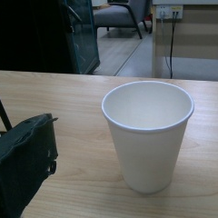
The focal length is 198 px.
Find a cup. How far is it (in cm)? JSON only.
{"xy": [148, 133], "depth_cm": 13.7}
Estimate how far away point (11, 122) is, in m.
0.300
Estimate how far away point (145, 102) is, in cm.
20.1
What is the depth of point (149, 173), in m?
0.171
